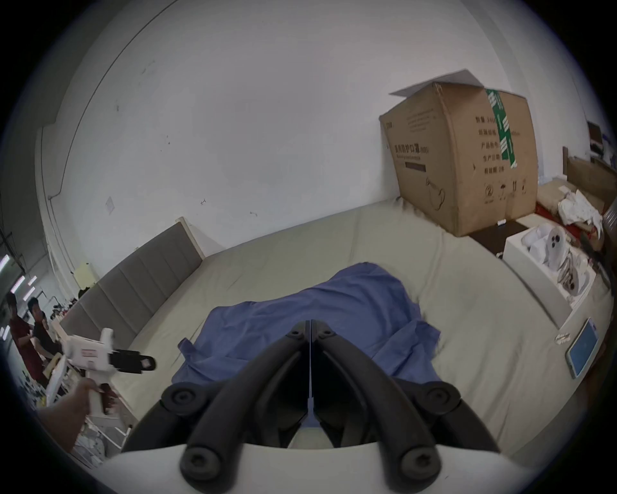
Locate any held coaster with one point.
Can't see any held coaster.
